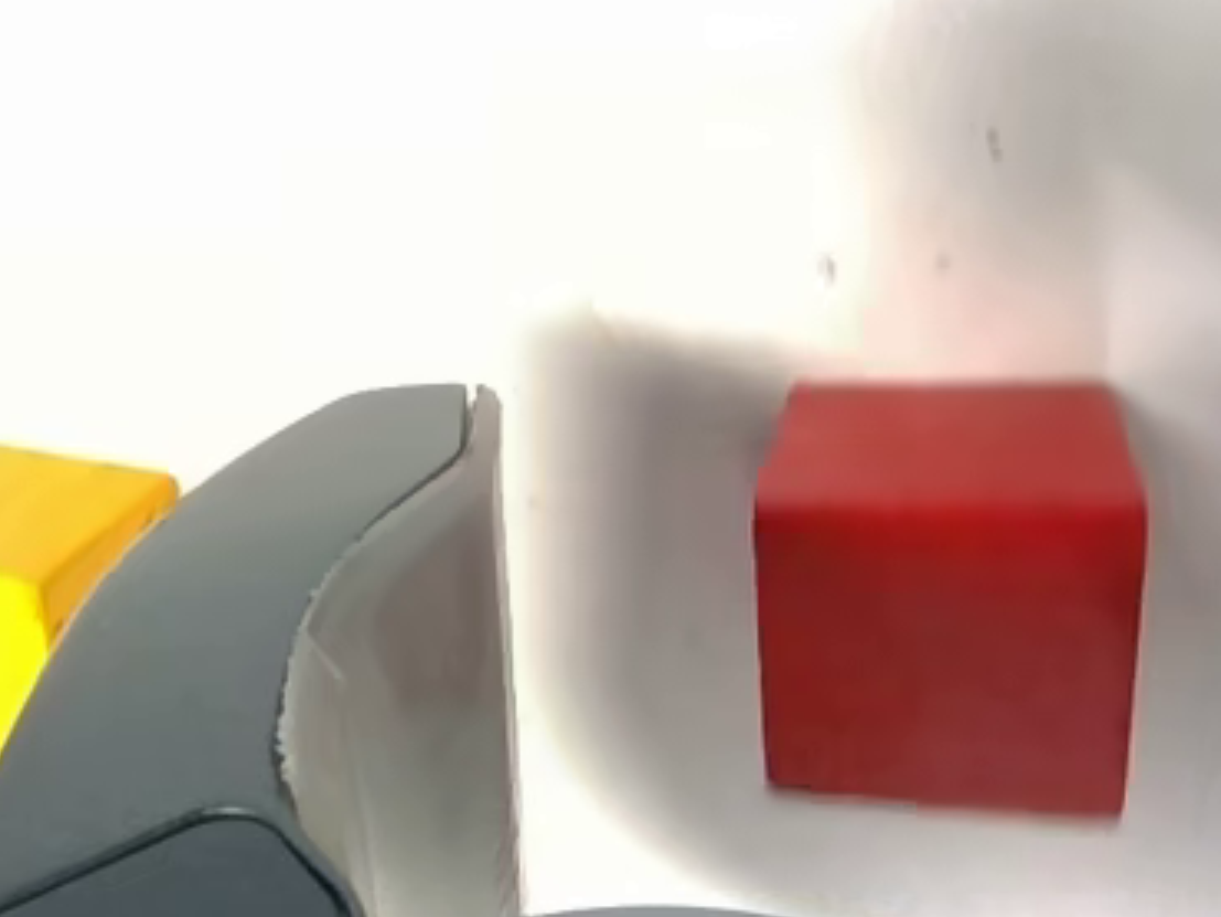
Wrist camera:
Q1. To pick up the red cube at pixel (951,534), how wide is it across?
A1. Roughly 1.6 inches

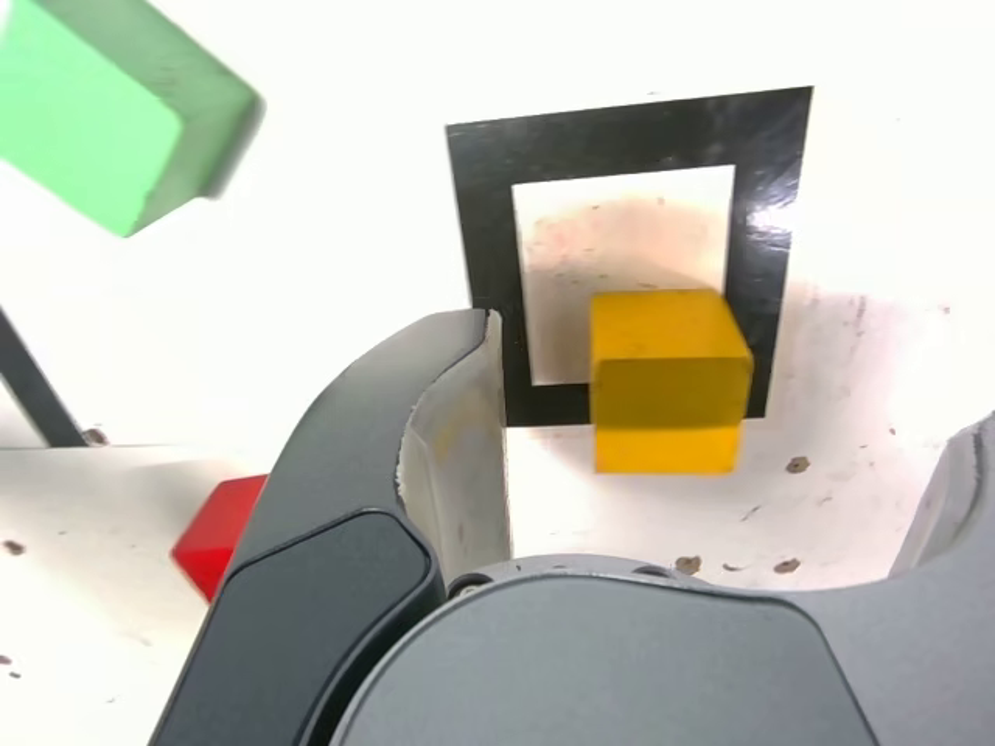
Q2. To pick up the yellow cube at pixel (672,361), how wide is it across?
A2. Roughly 1.5 inches

